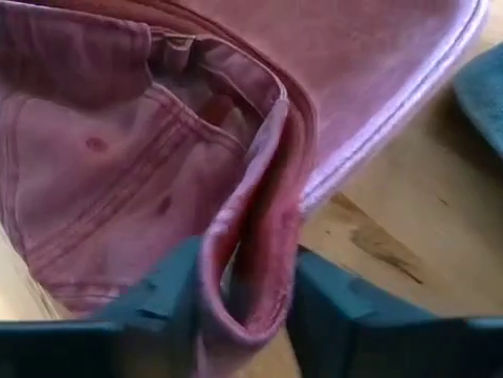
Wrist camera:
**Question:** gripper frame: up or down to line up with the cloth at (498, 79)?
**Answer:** Up

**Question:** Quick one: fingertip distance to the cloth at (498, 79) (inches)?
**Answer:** About 4.5 inches

